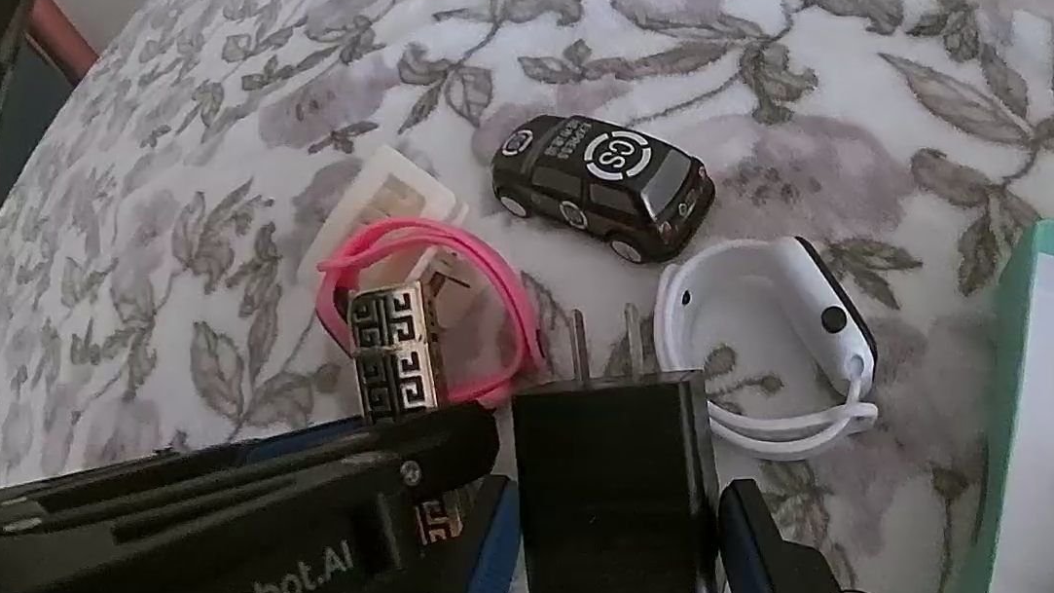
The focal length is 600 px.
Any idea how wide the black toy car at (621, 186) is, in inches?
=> 1.3in.
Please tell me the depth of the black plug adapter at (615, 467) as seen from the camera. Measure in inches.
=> 4.4in.
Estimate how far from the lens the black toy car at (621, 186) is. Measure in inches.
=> 6.2in.
